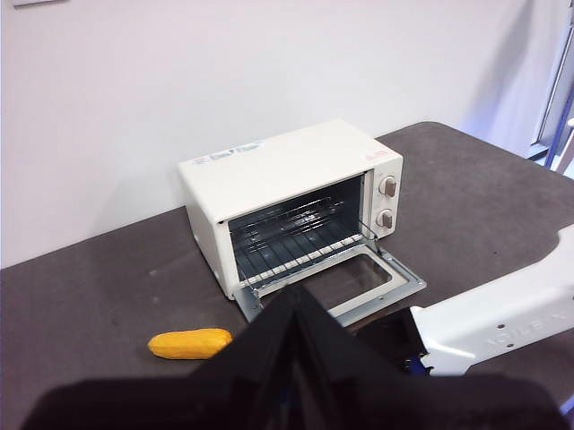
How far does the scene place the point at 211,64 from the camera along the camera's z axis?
0.854 metres

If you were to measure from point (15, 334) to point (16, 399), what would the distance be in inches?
5.28

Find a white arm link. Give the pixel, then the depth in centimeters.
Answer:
(502, 323), 39.9 centimeters

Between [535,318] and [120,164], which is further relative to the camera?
[120,164]

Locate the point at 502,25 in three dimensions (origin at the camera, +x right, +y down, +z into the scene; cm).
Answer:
(64.6, -59.0, 126.6)

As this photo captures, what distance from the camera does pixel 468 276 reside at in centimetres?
74.7

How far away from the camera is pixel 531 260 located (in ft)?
2.532

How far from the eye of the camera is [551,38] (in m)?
1.439

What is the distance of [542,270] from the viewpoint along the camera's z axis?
0.400m

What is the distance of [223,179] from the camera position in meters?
0.676

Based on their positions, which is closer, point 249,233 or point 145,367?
point 145,367

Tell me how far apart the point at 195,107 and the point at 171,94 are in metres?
0.059

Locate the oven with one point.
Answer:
(296, 202)

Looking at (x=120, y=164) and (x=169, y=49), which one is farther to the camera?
(x=120, y=164)

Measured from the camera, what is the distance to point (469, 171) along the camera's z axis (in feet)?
3.362

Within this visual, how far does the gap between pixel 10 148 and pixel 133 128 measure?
216mm

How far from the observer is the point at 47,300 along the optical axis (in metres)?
0.759

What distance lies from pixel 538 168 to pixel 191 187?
0.851 m

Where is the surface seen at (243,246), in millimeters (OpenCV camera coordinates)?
(-97, 60, 785)
